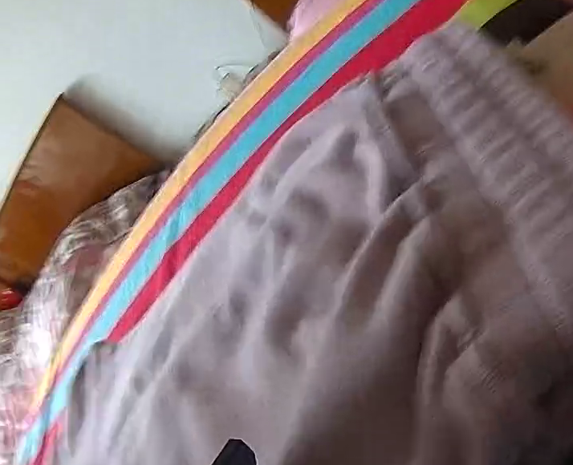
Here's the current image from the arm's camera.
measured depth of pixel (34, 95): 1.5 metres
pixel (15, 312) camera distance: 1.8 metres
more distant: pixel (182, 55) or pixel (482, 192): Pixel (182, 55)
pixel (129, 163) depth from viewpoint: 1.7 metres
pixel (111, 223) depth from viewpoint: 1.6 metres
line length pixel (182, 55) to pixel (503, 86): 1.6 metres
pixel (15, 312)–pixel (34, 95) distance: 0.8 metres
